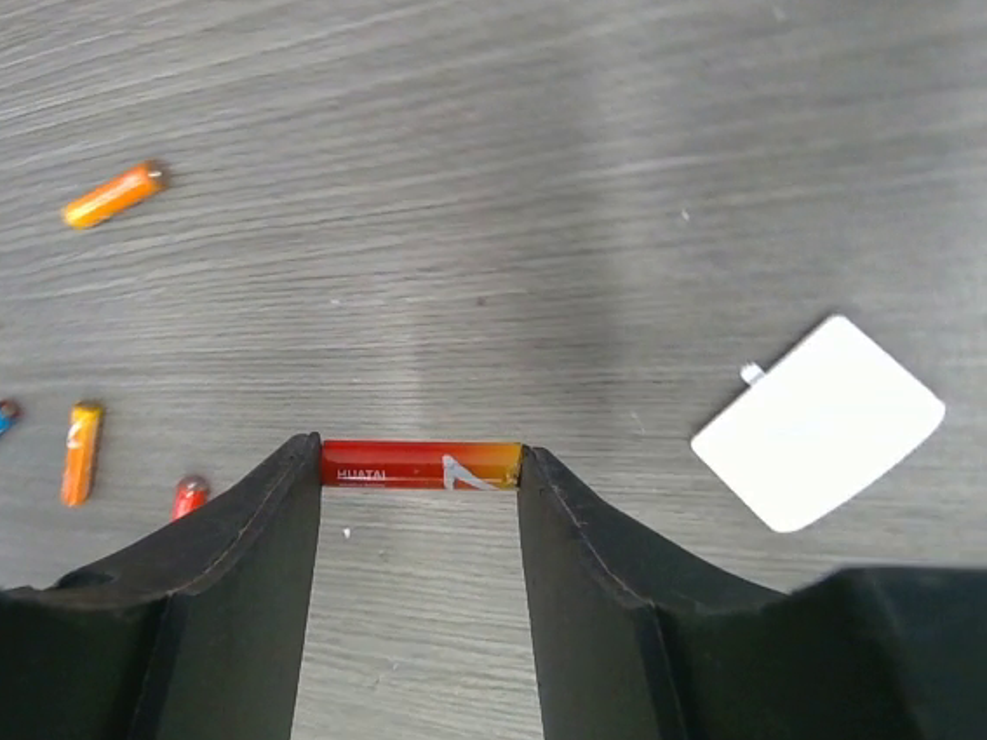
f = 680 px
> Tell me how wide the small white cover near 838,413 is. Give it in m. Leave out the unit.
0.049
> Which of the two, the orange-red battery near 404,465 or the blue battery near 2,415, is further from the camera?
blue battery
> I'd like the distance from the camera to the small white cover near 838,413. Give it in m. Leave out the unit.
0.164
